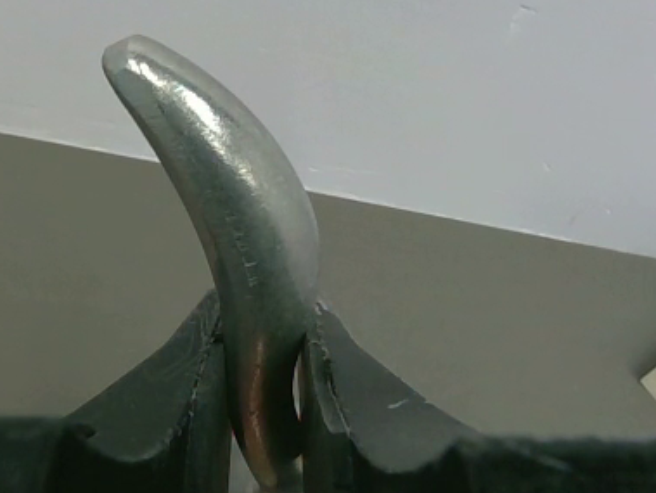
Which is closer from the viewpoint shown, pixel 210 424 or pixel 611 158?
pixel 210 424

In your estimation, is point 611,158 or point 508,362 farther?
point 611,158

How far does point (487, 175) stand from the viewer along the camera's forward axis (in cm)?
53.3

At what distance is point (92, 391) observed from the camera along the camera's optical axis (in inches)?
12.56

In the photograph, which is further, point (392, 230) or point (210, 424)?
point (392, 230)

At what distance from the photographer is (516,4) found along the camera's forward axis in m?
0.42

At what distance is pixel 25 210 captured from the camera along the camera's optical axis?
1.221ft

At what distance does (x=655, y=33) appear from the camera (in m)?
0.46

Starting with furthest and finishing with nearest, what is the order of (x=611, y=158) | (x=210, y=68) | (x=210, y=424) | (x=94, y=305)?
(x=611, y=158)
(x=210, y=68)
(x=94, y=305)
(x=210, y=424)

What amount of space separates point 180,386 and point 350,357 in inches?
1.11

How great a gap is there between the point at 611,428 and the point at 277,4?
13.79 inches

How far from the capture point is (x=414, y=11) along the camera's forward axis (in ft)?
1.34

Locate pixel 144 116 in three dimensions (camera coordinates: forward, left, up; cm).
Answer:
(8.8, 2.5, 1.7)

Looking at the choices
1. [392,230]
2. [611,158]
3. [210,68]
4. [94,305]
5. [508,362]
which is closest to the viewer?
[94,305]

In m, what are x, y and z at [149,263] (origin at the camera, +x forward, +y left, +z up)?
(0.389, 0.105, -0.010)

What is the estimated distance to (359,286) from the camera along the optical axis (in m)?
0.46

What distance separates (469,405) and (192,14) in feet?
0.94

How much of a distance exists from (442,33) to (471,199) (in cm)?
16.4

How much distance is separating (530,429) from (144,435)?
0.40 m

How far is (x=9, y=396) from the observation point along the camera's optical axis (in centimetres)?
29.8

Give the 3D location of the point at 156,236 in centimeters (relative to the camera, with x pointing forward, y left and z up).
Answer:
(40.4, 10.5, 0.6)

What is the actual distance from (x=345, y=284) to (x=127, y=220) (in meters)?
0.15

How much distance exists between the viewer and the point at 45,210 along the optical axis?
1.243 feet
